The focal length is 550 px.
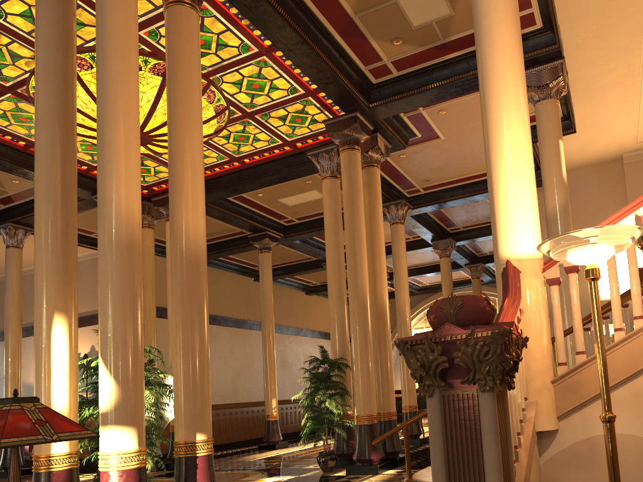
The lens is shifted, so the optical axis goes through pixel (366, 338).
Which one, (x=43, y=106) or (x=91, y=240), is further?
(x=91, y=240)

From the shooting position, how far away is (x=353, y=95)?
28.0 feet

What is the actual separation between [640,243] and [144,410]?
664 centimetres

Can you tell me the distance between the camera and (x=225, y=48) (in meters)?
7.61

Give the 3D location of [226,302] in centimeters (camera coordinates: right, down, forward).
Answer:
(-487, -127, 1919)

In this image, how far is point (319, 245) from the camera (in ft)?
56.9

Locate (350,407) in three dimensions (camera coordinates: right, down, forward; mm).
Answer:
(-242, 1239, 9833)

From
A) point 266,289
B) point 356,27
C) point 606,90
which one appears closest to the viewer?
point 356,27

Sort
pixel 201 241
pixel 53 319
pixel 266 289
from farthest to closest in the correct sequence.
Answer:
pixel 266 289 → pixel 201 241 → pixel 53 319

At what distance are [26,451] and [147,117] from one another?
11.1m

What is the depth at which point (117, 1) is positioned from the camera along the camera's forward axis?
189 inches

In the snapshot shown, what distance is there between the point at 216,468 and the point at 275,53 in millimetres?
7555

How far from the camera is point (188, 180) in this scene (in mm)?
5393

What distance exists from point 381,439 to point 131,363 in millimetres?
3155

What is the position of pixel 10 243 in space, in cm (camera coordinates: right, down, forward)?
(-841, -224, 1293)

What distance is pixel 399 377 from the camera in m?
26.7

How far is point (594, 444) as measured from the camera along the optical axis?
376 centimetres

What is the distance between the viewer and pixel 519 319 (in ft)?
12.0

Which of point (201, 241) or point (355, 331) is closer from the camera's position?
point (201, 241)

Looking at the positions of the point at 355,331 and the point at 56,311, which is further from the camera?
the point at 355,331

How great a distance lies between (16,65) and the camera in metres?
7.65

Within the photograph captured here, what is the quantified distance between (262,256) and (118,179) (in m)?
10.4

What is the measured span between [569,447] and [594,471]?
22 centimetres
